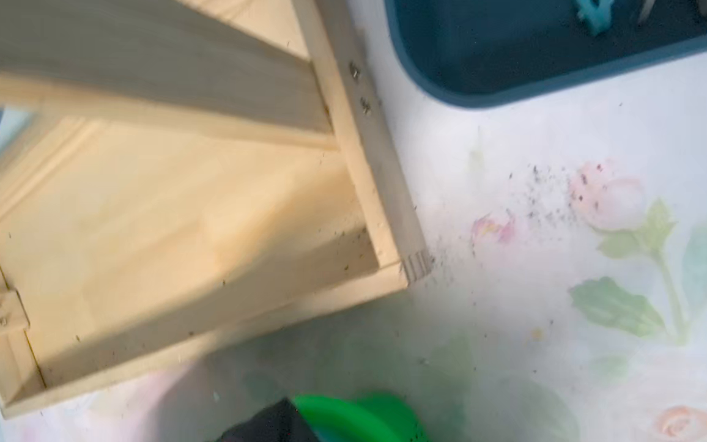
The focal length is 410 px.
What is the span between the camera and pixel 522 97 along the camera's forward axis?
0.205 meters

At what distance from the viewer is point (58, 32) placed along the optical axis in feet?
0.424

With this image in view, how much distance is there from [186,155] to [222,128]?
215mm

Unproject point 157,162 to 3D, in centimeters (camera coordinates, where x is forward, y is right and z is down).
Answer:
(39.9, -18.3, -4.8)

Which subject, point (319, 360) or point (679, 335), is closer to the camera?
point (679, 335)

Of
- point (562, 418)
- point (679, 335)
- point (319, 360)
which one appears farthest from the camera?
point (319, 360)

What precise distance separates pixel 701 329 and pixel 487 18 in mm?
210

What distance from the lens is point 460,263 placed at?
0.284 m

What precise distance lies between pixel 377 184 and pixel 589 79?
118 millimetres

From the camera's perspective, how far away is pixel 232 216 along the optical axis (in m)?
0.363

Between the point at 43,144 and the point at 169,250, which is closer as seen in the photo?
the point at 169,250

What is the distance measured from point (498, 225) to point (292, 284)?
170mm

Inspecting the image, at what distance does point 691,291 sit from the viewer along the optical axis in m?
0.228

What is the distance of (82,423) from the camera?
51.5 cm

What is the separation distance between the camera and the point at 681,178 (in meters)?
0.229

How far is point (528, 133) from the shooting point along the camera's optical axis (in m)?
0.261

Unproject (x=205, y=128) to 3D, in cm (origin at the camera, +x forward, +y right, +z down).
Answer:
(18.3, -6.3, -3.6)
